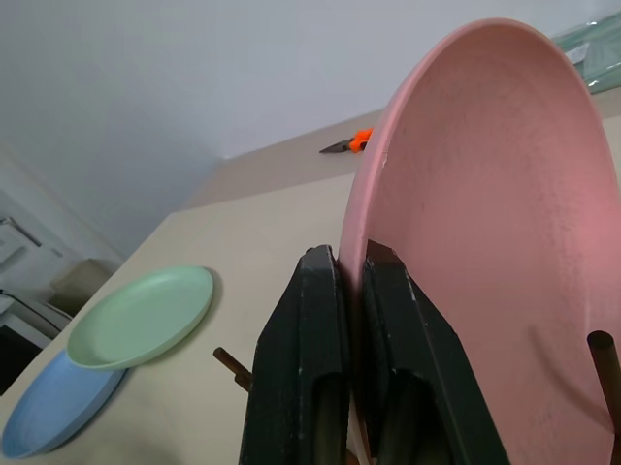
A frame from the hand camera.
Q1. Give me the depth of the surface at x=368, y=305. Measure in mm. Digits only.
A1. 73

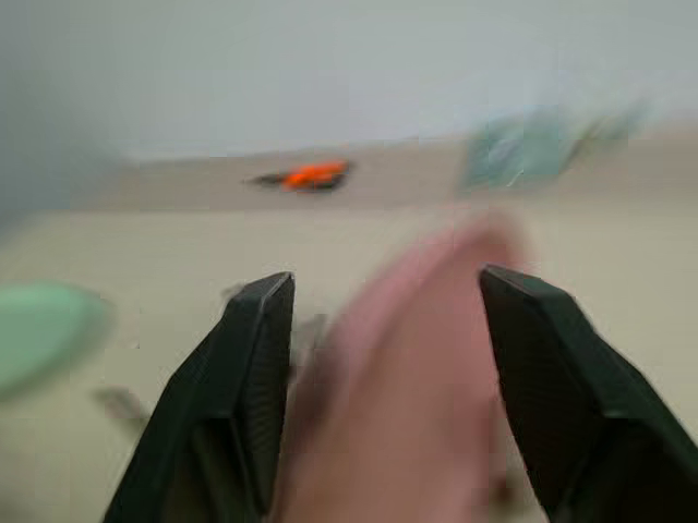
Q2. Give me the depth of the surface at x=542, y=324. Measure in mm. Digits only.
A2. 70

